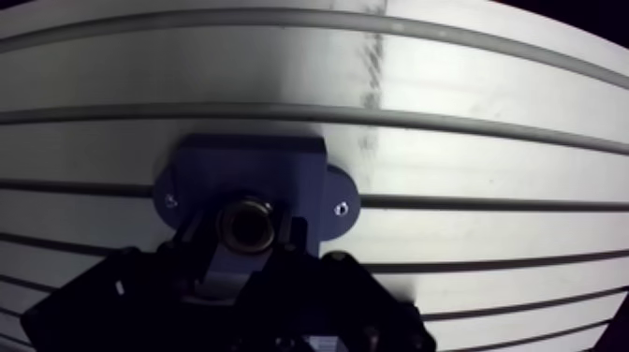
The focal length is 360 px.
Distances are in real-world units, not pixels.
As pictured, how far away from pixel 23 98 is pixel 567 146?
1.184ft

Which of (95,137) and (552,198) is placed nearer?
(95,137)

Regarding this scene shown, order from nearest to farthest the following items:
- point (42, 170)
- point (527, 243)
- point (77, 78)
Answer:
point (77, 78) → point (42, 170) → point (527, 243)

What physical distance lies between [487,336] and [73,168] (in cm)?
34.9

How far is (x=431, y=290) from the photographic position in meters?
0.241

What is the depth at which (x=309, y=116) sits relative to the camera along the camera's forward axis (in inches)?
7.50

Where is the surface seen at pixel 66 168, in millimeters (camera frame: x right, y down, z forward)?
(-158, -11, 193)

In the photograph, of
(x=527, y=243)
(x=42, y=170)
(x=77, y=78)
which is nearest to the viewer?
(x=77, y=78)

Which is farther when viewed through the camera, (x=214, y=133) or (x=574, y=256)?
(x=574, y=256)

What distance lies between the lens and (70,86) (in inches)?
6.76

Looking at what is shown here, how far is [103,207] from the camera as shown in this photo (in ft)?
0.676

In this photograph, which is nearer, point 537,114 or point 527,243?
point 537,114

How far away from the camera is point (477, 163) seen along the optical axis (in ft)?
0.654

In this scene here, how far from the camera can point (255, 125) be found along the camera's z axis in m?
0.188

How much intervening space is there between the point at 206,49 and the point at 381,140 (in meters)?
0.105

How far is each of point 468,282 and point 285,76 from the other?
0.191 m

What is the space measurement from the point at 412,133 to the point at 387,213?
0.168 feet

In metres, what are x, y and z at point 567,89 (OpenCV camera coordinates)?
(0.163, -0.061, 0.179)

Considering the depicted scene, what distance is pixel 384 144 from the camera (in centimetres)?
19.3

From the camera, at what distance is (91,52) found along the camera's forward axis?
16.5cm

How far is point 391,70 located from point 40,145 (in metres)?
0.222

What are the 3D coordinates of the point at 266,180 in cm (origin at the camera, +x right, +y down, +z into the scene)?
(-2.2, -0.3, 17.7)

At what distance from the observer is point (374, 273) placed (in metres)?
0.233
